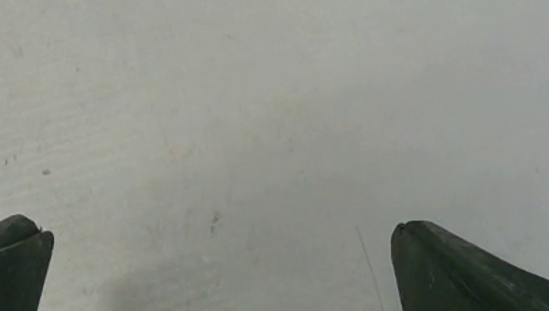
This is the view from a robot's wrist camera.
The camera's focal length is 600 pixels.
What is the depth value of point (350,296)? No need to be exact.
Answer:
Estimated at 20 centimetres.
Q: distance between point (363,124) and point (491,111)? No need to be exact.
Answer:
I get 5 centimetres.
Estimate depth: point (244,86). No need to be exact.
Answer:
It's 22 centimetres away.
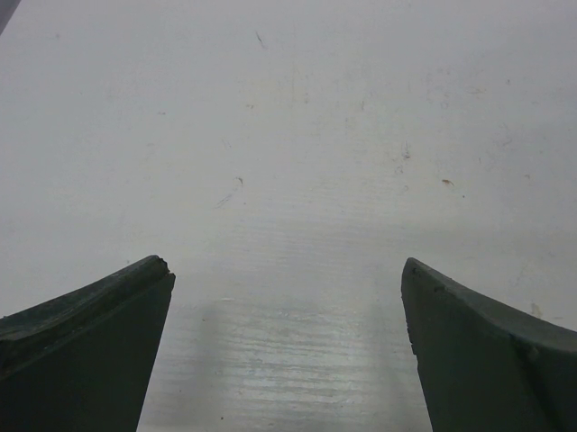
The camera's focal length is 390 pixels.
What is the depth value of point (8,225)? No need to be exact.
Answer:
Estimated at 22 centimetres.
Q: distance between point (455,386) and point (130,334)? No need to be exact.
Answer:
I get 9 centimetres.
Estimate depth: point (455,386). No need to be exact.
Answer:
It's 10 centimetres away.
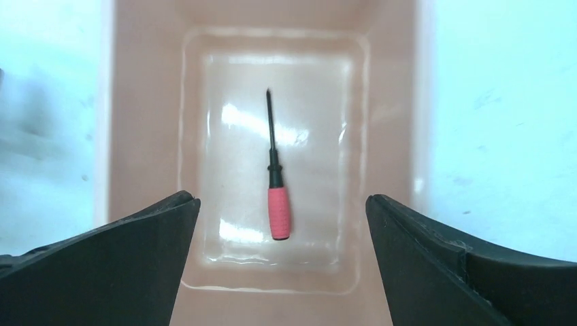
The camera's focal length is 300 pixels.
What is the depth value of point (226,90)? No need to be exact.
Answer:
Estimated at 32 centimetres.
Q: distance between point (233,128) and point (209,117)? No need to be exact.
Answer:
I get 3 centimetres.
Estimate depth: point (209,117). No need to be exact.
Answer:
It's 33 centimetres away.
